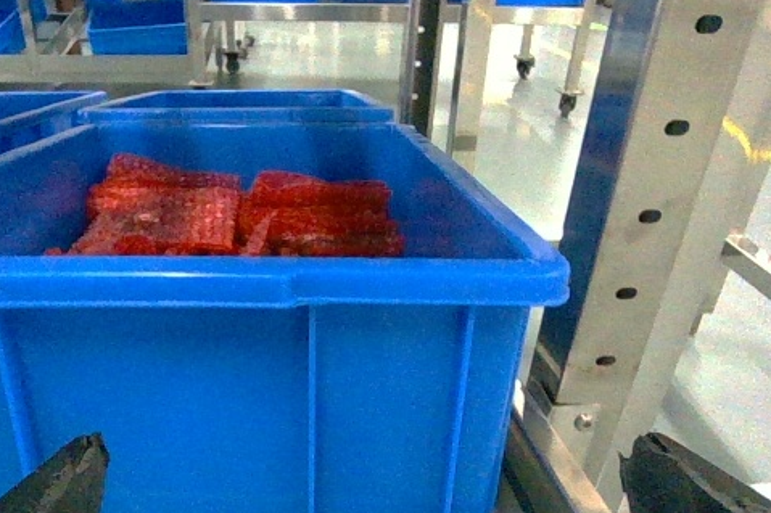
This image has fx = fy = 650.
jaw tip to the perforated steel post at (x=646, y=198) distance: 12.1 in
